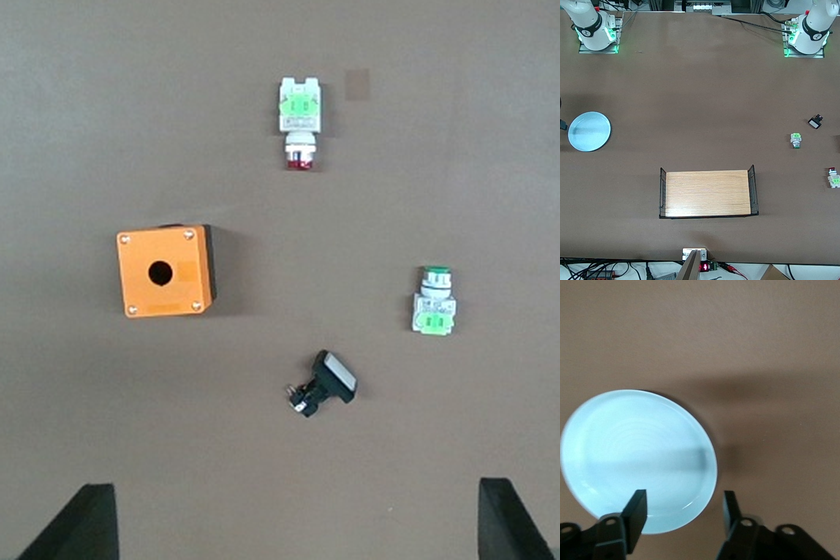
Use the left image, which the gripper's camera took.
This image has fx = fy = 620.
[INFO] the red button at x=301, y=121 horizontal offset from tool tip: 2.6 cm left
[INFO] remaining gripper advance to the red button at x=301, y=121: 41.7 cm
